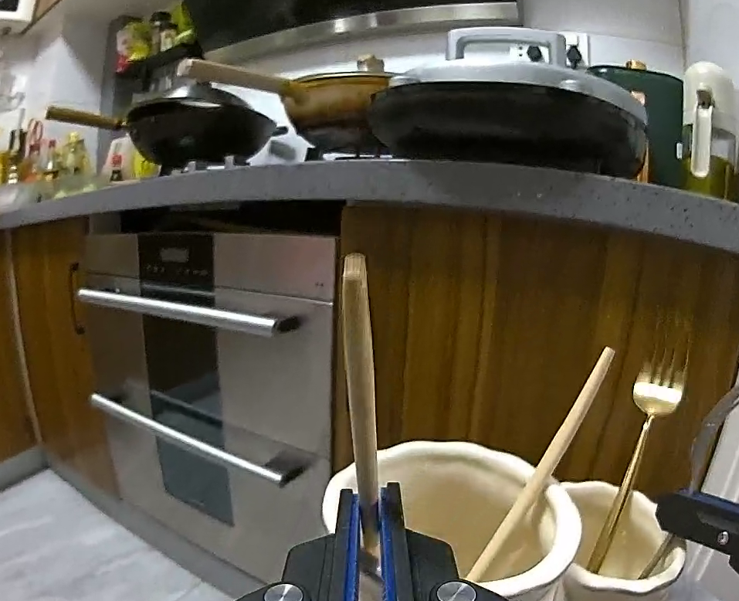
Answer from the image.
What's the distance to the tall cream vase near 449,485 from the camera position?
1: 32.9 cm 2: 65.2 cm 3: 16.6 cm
3: 16.6 cm
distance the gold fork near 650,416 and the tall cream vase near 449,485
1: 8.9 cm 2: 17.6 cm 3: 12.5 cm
3: 12.5 cm
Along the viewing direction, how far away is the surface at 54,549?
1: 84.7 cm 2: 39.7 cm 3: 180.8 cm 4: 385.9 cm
1: 84.7 cm
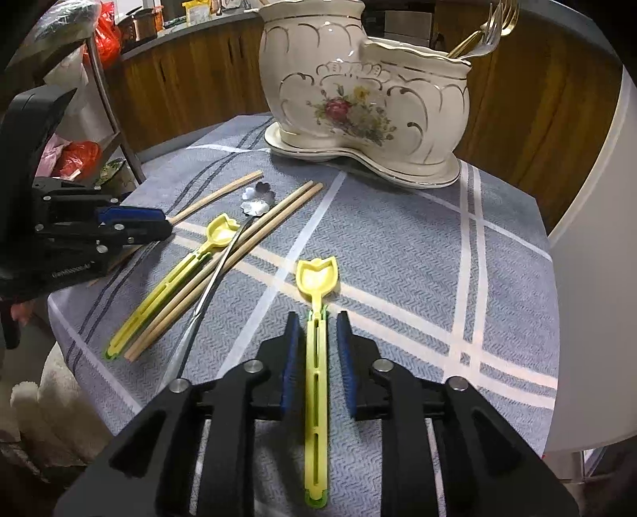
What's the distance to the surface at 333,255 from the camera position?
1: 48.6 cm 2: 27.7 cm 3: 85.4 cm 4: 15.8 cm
4: 15.8 cm
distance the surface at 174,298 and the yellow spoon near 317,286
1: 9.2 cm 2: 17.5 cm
1: 9.2 cm
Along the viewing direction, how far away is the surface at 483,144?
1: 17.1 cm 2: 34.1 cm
2: 34.1 cm
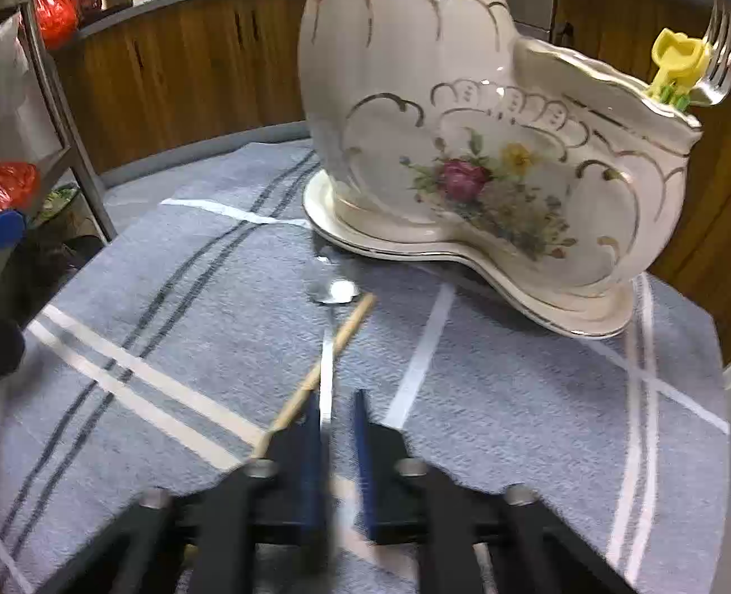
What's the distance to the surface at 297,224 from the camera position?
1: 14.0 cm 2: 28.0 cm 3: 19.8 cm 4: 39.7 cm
3: 19.8 cm
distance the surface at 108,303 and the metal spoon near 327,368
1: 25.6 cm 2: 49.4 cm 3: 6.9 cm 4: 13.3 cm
4: 13.3 cm
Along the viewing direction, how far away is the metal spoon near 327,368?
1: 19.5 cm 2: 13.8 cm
2: 13.8 cm
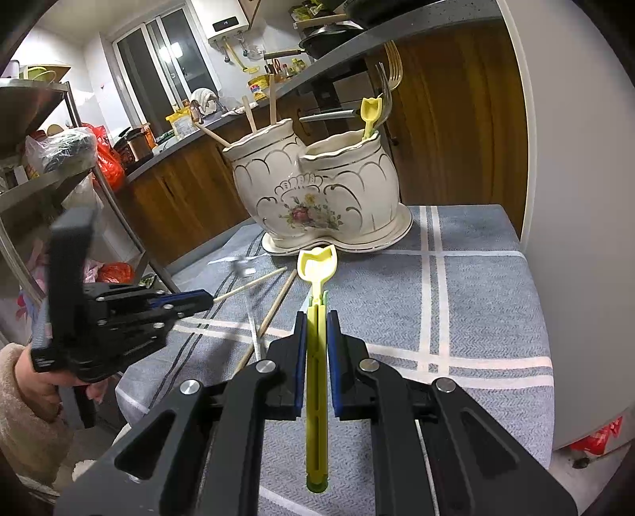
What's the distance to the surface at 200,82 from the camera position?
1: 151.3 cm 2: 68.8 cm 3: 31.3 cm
1: 151.3 cm
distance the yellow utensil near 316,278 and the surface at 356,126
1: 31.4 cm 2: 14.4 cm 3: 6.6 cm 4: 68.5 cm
4: 68.5 cm
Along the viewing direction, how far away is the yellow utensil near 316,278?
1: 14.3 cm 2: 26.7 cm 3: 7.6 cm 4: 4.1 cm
1: 14.3 cm
